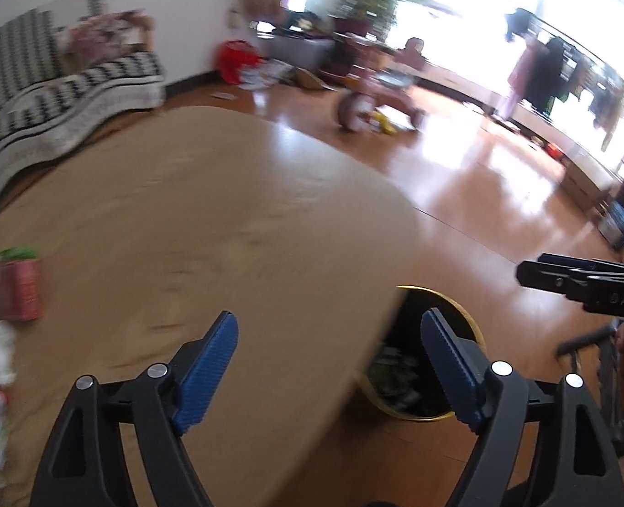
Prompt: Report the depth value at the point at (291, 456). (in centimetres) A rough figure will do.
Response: The point at (291, 456) is at a depth of 15 cm.

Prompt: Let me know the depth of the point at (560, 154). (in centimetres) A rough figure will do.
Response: From the lens, the point at (560, 154) is about 189 cm away.

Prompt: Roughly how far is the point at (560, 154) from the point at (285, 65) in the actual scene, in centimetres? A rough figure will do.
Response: The estimated distance from the point at (285, 65) to the point at (560, 154) is 286 cm.

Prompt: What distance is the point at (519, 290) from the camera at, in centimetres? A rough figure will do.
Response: Looking through the camera, the point at (519, 290) is about 82 cm away.

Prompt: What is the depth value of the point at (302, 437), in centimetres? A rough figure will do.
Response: The camera sees the point at (302, 437) at a depth of 16 cm.

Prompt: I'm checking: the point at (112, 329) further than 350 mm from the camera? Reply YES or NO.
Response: NO

